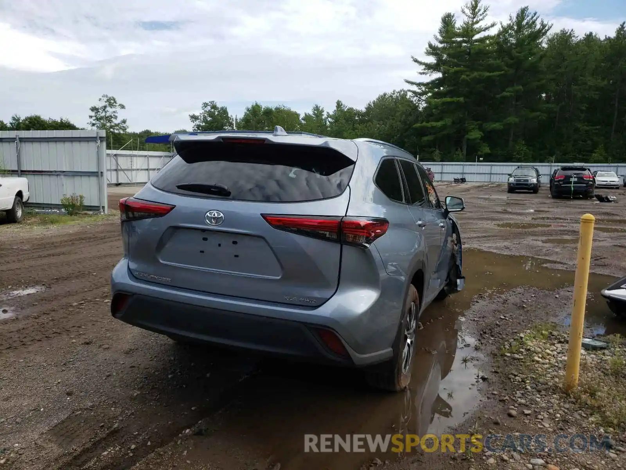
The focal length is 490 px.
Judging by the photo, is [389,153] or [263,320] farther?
[389,153]

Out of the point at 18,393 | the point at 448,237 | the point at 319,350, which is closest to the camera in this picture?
the point at 319,350

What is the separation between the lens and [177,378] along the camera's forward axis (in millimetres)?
3857

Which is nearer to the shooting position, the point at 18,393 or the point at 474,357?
the point at 18,393

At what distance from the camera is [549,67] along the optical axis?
55812mm

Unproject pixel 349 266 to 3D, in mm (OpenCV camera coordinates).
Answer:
(216, 186, 2883)

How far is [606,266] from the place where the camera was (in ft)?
27.3

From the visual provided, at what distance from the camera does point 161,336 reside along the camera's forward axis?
15.4 feet

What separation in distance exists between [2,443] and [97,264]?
17.2 feet

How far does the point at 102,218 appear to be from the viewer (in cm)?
1386

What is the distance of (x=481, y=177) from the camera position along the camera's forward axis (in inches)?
1769

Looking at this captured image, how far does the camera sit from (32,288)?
639 cm

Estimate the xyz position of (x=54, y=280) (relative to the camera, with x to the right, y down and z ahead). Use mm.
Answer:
(-3609, 636, 6816)

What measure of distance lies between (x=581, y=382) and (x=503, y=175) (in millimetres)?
43594

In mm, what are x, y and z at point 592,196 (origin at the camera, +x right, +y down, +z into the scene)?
(13939, -1905, 24406)

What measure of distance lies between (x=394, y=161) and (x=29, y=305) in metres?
4.52

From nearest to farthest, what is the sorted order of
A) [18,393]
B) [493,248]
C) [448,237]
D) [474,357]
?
1. [18,393]
2. [474,357]
3. [448,237]
4. [493,248]

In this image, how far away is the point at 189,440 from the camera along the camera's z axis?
119 inches

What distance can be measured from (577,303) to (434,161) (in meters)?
53.6

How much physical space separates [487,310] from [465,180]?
3987 cm

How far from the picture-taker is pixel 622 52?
53250 millimetres

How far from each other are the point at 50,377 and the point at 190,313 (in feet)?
5.39

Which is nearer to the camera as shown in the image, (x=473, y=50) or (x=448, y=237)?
(x=448, y=237)
